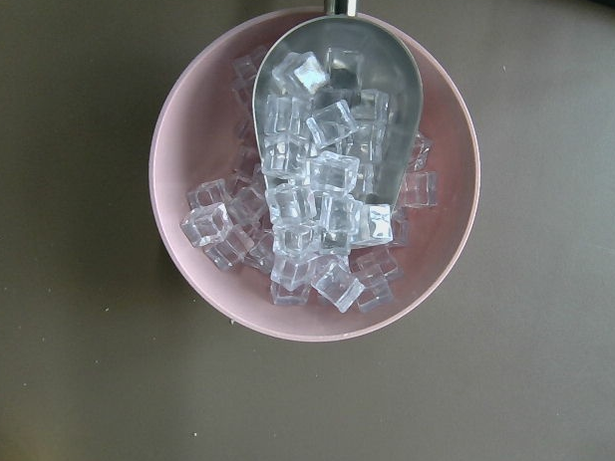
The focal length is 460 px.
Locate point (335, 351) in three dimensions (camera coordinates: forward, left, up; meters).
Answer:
(0.381, -0.023, -0.101)

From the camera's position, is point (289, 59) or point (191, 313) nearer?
point (289, 59)

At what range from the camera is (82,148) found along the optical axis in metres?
0.35

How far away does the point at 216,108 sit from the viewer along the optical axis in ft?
1.02

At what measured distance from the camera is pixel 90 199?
0.35m

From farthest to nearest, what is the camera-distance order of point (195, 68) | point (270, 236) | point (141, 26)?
point (141, 26)
point (270, 236)
point (195, 68)

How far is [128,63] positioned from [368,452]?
1.207 ft

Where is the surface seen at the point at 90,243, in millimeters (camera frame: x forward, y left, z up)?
(354, 166, -10)

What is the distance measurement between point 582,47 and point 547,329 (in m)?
0.24

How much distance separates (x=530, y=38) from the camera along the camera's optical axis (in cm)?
37.2

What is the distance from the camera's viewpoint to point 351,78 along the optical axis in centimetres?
27.3

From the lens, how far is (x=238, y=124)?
33.3cm

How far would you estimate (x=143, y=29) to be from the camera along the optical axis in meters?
0.34

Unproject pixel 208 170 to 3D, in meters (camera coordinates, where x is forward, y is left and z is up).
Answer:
(0.331, 0.071, 0.043)

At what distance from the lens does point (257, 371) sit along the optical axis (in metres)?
0.38

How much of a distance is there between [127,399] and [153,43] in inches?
10.93

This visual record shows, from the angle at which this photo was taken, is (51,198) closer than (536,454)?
Yes

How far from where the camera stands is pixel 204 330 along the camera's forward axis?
0.37 m

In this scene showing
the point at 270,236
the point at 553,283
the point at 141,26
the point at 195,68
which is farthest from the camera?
the point at 553,283

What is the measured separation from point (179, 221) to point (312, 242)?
3.37 inches

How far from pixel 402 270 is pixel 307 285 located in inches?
2.61

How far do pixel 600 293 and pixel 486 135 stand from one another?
172mm
